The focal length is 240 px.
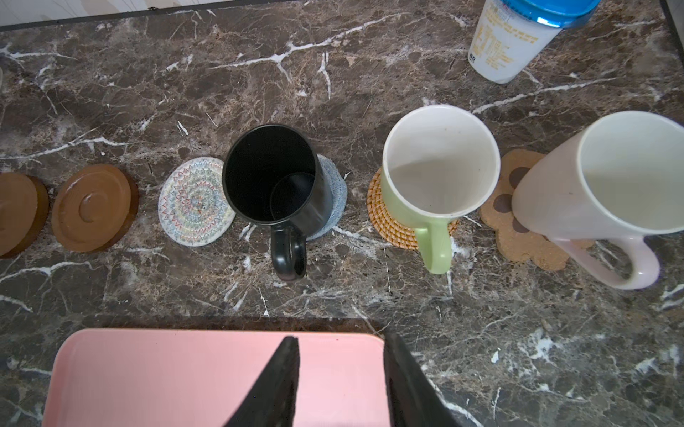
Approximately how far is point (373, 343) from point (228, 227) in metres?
0.210

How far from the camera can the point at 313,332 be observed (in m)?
0.263

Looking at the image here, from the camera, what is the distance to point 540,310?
24.7cm

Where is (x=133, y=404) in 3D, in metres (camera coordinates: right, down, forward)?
(-0.228, 0.197, 0.263)

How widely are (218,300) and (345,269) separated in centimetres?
15.1

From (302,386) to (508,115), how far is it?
373 millimetres

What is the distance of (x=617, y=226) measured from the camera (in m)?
0.159

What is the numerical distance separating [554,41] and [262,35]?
39.3 centimetres

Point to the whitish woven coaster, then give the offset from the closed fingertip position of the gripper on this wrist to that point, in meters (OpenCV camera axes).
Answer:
[194, 201], offset (-0.184, -0.063, 0.205)

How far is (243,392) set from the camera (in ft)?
0.836

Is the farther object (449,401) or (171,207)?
(171,207)

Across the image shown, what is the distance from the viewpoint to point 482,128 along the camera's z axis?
0.177 meters

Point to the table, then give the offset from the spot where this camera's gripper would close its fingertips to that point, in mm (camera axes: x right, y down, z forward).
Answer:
[369,74], offset (38, -224, 227)

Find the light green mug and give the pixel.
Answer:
(437, 165)

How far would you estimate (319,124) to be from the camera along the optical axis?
0.314m

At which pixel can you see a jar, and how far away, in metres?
(518, 37), 0.238 metres

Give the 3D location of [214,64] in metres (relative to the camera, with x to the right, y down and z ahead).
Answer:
(-0.183, -0.201, 0.349)

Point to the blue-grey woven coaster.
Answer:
[335,196]

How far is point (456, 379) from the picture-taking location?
0.242 metres

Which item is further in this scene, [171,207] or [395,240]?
[171,207]

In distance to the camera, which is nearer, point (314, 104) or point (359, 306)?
point (359, 306)

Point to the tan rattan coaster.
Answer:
(385, 218)

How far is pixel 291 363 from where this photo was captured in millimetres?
82
